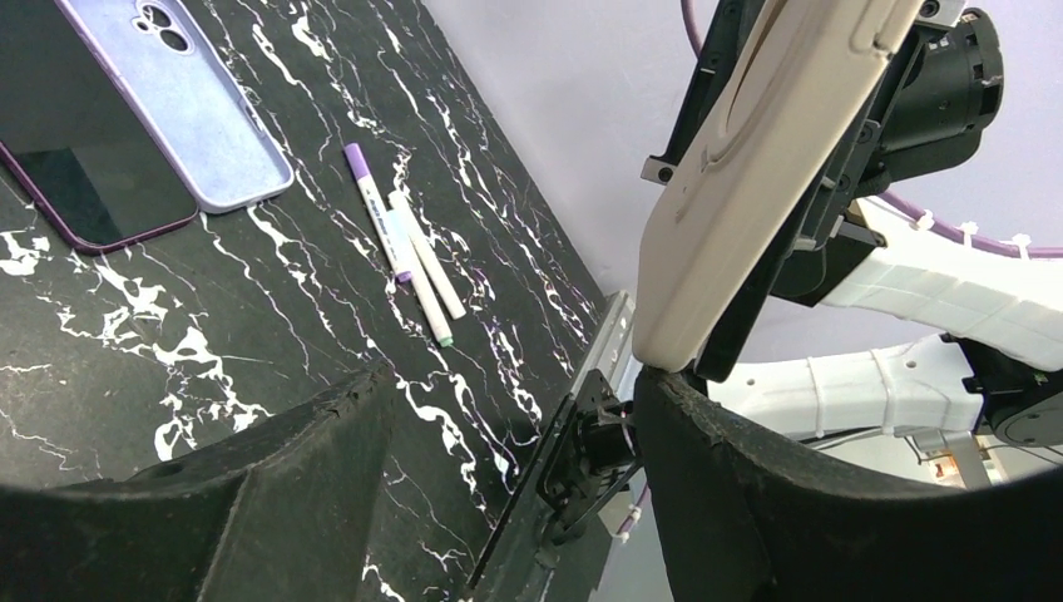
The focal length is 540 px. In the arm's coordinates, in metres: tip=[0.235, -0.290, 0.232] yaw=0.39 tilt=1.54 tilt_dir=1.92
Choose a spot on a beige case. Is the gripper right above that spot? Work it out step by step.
Beige case: at (825, 43)
Going straight down, the gripper lands at: (513, 370)
Offset right in the image ≈ -0.037 m, ignoring height (the point only appears right of the landing spot because of the viewpoint)
Offset up in the image ≈ 0.008 m
Image right, in the arm's axes = (cos(yaw), sin(yaw)) = (cos(0.39), sin(0.39)) = (0.925, 0.380)
Image up, in the arm's axes = (-sin(yaw), cos(yaw)) = (-0.380, 0.925)
Move = offset right × image right + offset up × image up = -0.037 × (0.925, 0.380) + 0.008 × (-0.380, 0.925) = (-0.037, -0.007) m
Target = tip + move = (0.235, -0.290) + (-0.037, -0.007) = (0.198, -0.297) m
Length of the move = √((-0.037)² + (-0.007)²) = 0.038 m
Lined up (within 0.02 m)? 0.038 ≥ 0.02, so no
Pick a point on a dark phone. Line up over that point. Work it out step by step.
Dark phone: at (83, 156)
Going straight down, the gripper lands at: (513, 370)
Offset right in the image ≈ -0.107 m
Offset up in the image ≈ 0.158 m
Image right, in the arm's axes = (cos(yaw), sin(yaw)) = (cos(0.39), sin(0.39)) = (0.925, 0.380)
Image up, in the arm's axes = (-sin(yaw), cos(yaw)) = (-0.380, 0.925)
Move = offset right × image right + offset up × image up = -0.107 × (0.925, 0.380) + 0.158 × (-0.380, 0.925) = (-0.159, 0.105) m
Target = tip + move = (0.235, -0.290) + (-0.159, 0.105) = (0.076, -0.185) m
Length of the move = √((-0.159)² + 0.105²) = 0.191 m
Lined up already (within 0.02 m)? 0.191 ≥ 0.02, so no
